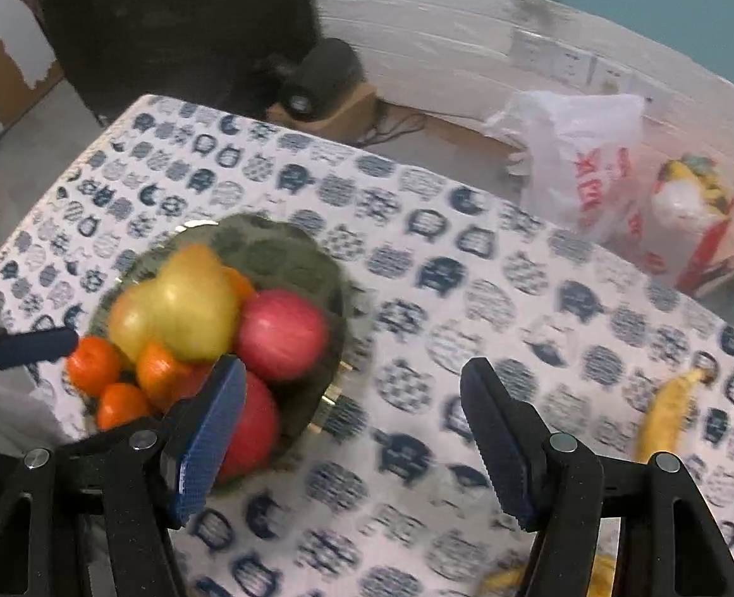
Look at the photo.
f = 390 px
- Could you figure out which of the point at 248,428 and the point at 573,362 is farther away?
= point at 573,362
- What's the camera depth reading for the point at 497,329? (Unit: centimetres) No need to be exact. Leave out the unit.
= 29
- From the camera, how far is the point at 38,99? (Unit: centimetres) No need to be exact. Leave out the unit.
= 155
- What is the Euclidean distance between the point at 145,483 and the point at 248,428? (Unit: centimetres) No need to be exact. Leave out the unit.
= 16
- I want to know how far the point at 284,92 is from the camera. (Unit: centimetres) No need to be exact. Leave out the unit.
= 78
